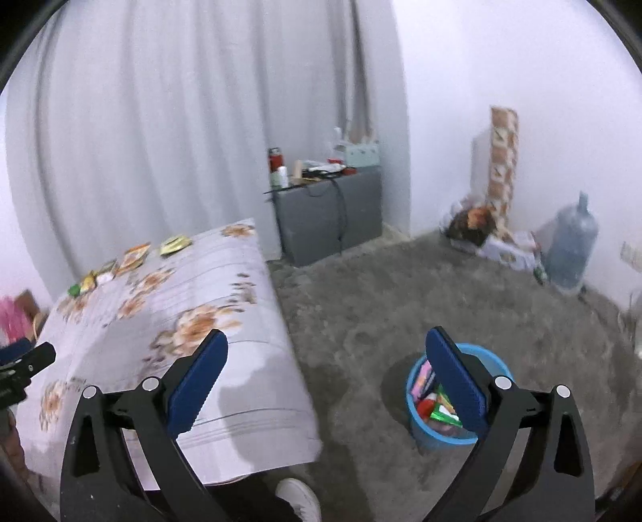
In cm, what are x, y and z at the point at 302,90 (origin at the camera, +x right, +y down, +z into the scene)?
(-14.0, -92.8, 108.1)

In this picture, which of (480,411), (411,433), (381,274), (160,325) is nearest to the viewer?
(480,411)

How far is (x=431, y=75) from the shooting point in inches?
36.79

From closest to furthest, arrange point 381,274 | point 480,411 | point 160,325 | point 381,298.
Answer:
1. point 480,411
2. point 160,325
3. point 381,298
4. point 381,274

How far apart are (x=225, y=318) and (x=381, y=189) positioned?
1174mm

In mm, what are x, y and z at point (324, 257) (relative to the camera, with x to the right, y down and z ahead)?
(-24, -33, 1307)

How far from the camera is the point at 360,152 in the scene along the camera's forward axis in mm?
1200

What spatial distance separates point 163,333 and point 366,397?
58.1cm

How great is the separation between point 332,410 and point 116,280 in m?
0.69

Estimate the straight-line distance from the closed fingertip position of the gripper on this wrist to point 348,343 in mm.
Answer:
744

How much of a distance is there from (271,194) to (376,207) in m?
0.57

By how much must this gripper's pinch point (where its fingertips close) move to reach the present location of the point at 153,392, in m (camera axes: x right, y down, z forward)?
(-0.057, 0.005, -0.074)

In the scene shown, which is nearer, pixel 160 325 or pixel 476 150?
pixel 160 325

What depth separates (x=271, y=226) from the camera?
1243 mm

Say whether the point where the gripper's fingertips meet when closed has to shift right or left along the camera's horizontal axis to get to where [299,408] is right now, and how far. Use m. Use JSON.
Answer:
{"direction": "left", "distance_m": 0.033}

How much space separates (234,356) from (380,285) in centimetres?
88.8

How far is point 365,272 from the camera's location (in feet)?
3.82

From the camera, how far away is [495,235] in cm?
109.0

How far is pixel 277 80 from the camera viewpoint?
0.98m

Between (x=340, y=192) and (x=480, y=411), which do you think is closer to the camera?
(x=480, y=411)

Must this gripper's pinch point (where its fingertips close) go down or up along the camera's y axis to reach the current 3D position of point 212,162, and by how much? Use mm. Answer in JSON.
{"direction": "up", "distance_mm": 495}

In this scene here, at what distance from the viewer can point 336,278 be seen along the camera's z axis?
1156 mm

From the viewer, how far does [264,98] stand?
1.00 metres

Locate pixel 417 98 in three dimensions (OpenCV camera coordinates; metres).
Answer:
(0.454, -0.842, 0.992)

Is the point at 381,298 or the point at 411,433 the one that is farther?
the point at 381,298

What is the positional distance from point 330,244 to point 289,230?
0.804 feet

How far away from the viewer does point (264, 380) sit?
23.4cm
